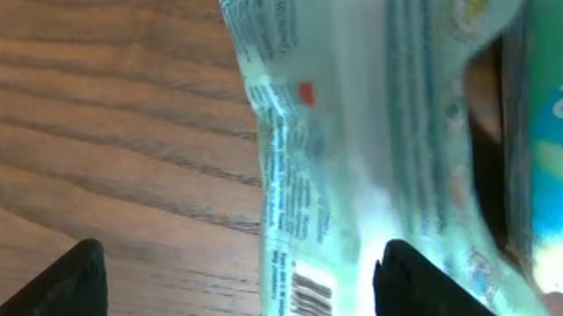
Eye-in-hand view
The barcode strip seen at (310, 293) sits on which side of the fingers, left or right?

right

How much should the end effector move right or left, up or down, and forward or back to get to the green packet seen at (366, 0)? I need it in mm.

27 right / 40 up / 34 forward

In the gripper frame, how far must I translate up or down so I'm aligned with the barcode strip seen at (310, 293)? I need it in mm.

29 down

